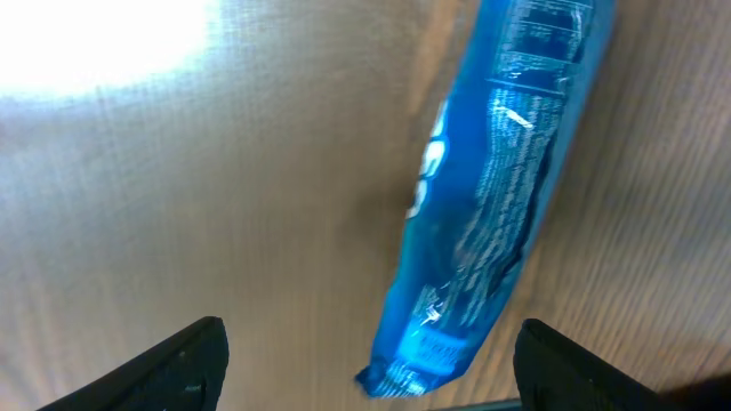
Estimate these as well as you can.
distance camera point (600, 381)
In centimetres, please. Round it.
It's about 6 cm away.
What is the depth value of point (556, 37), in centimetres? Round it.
About 11 cm.
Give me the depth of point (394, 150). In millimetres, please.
Somewhere near 153 mm.
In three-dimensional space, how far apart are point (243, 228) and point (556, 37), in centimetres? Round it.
Just about 14 cm.
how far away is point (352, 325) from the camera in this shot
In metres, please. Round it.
About 0.19 m from the camera.
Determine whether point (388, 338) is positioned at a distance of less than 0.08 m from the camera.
No
